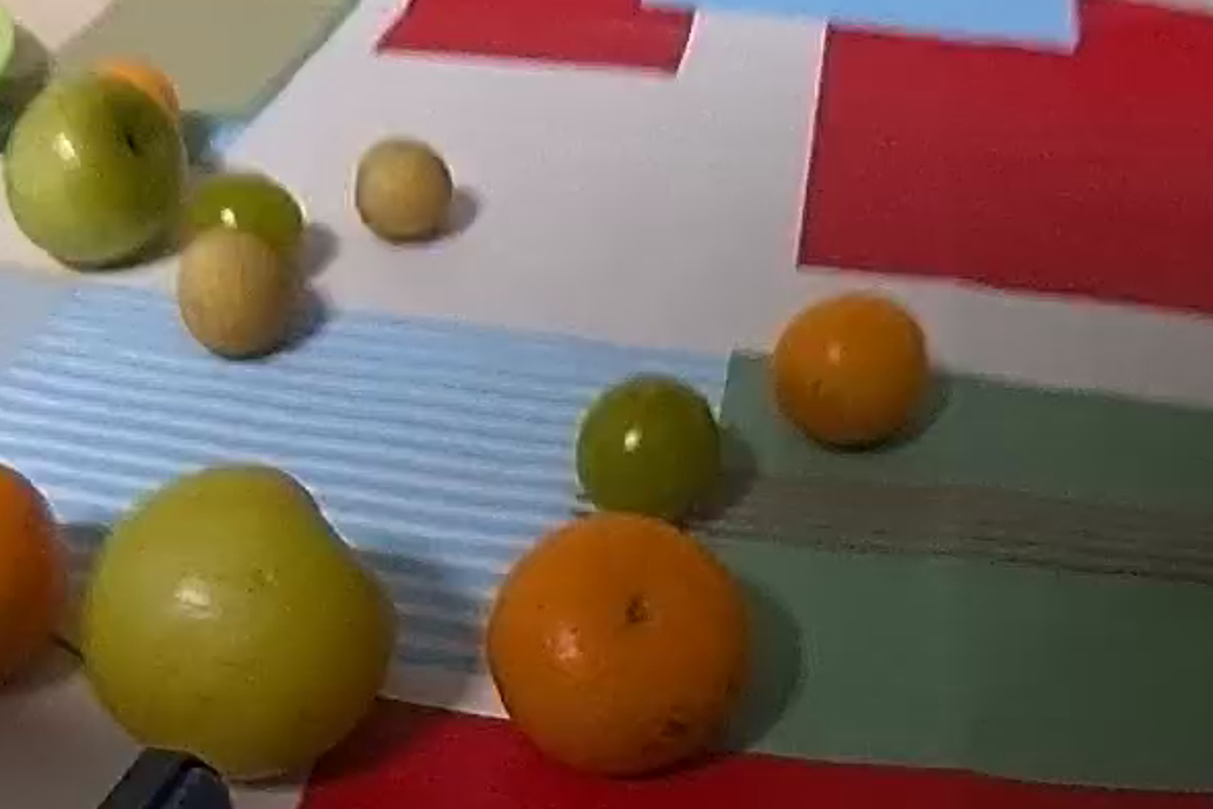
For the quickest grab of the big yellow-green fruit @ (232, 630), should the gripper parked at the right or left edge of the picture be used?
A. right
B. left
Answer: B. left
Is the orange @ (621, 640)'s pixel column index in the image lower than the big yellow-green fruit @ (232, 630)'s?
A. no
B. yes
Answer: A. no
